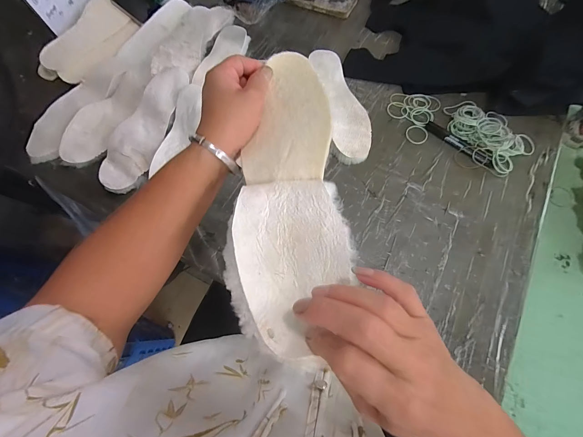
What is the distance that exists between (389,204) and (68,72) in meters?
0.736

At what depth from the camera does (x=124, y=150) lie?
0.529 metres

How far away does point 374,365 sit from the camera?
0.540ft

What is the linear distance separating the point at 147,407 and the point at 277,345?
0.113 meters

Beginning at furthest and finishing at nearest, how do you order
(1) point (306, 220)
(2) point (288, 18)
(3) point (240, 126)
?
(2) point (288, 18)
(3) point (240, 126)
(1) point (306, 220)

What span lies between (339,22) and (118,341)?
2.530ft

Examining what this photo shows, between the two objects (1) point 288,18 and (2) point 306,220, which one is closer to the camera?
(2) point 306,220

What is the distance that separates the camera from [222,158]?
0.929 feet

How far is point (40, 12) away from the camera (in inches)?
24.05

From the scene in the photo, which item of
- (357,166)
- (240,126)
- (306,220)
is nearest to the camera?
(306,220)

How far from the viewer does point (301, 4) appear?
699mm

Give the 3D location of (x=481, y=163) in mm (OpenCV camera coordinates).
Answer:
(341, -99, 508)

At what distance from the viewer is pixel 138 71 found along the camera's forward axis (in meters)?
0.587

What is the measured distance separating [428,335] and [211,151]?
0.239 metres

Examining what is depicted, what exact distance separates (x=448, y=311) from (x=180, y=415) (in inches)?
15.03

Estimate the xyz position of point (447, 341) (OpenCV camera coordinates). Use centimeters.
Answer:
(22.6, 17.9, 41.0)

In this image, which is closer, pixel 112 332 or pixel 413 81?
pixel 112 332

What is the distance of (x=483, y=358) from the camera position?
39.6 centimetres

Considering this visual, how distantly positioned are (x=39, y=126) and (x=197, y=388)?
61.9 centimetres

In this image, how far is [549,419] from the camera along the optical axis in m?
0.408

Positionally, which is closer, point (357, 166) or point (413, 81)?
point (357, 166)

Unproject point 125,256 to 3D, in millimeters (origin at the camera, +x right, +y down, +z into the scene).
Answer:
(-150, 34, 256)

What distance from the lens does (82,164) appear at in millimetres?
537
